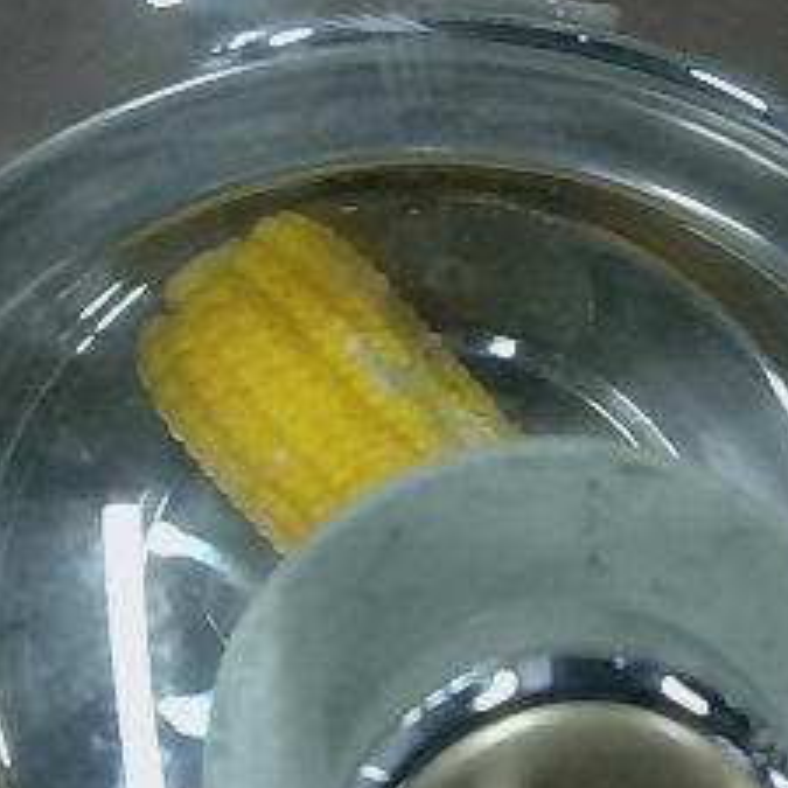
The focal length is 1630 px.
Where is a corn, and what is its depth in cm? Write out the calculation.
Position in the image: (288, 369)
Edge pixels: (206, 467), (406, 301)
Size in pixels = sqrt((406 - 206)^2 + (467 - 301)^2) = 260 px
Actual size: about 4.8 cm
Distance from the camera = focal length * actual size / size in pixels = 1630 * 4.8 / 260 = 30.1 cm
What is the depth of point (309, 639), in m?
0.161
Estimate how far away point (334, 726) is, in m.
0.159
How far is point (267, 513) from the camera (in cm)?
30.5
